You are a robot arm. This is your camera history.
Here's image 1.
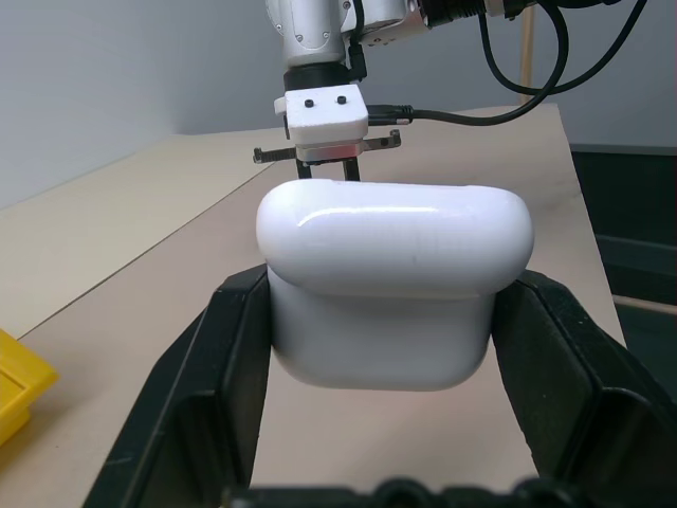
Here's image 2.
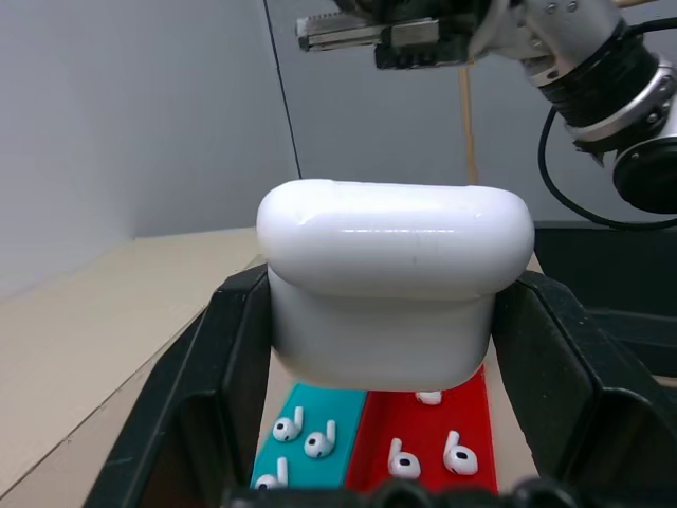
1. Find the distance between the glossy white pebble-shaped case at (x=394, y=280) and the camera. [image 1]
About 72 mm.
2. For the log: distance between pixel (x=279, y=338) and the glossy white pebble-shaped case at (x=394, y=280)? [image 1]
About 31 mm.
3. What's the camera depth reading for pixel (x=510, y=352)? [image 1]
About 84 mm.
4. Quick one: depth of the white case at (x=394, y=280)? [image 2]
About 73 mm.
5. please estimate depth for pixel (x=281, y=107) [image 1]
About 275 mm.
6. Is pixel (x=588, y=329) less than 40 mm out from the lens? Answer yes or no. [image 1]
No.
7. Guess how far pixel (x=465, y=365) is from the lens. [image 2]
About 89 mm.
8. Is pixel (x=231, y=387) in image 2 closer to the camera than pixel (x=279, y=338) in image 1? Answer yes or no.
Yes.
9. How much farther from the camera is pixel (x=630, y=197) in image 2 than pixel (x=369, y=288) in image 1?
212 mm.
